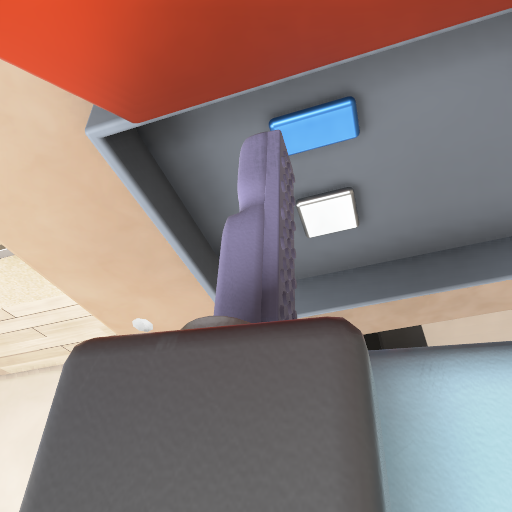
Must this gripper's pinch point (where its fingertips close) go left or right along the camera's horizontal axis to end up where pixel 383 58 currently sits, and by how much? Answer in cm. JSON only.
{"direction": "right", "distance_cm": 6.3}

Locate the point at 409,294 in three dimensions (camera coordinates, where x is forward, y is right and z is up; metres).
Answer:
(0.369, 0.135, -0.034)

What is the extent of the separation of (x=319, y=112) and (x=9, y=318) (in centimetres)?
220.5

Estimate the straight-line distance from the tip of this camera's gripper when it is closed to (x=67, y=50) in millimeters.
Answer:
79

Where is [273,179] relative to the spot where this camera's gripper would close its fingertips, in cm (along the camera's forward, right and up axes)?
(-1.6, -0.5, -1.1)

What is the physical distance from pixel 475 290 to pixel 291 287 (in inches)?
17.50

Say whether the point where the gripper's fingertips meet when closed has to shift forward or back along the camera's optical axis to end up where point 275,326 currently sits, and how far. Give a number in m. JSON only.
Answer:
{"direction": "back", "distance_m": 0.076}

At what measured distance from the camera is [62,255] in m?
0.392

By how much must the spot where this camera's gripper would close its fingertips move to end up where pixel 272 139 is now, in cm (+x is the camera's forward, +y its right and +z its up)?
(-0.8, -0.5, 0.1)

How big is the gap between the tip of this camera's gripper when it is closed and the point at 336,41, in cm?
8.2

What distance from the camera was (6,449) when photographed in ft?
7.413

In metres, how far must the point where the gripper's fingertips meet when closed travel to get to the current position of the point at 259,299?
0.051

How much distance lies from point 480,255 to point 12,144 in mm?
383

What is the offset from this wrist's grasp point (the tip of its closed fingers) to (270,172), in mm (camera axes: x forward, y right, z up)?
(-14, -6, -9)

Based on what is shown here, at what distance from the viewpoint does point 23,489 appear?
209.6cm

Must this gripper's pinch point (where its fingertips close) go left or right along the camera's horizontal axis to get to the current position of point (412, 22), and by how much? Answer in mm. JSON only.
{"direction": "right", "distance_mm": 53}

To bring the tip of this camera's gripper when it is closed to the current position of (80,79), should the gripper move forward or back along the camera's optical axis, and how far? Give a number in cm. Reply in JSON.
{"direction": "forward", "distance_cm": 3.8}

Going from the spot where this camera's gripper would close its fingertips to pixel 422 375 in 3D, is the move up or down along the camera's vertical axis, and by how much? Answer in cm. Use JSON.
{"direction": "down", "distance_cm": 4.4}

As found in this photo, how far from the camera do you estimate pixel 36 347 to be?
2297 mm

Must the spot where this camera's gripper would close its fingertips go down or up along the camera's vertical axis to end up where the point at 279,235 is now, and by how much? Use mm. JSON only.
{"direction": "down", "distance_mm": 24}
